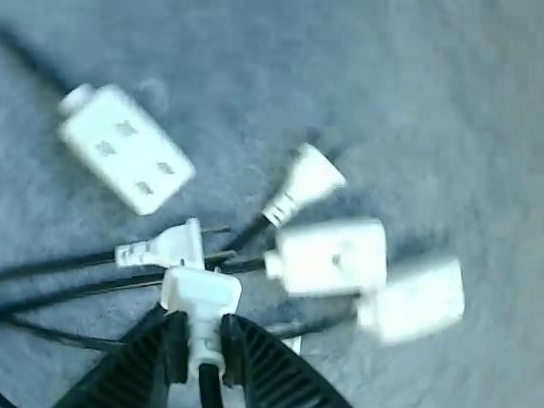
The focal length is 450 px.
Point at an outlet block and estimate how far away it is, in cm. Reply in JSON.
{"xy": [126, 149], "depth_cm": 18.1}
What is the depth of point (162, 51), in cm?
19.5
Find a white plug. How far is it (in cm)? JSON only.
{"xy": [199, 295], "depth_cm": 13.3}
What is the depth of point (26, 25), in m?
0.181
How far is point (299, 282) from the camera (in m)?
0.212
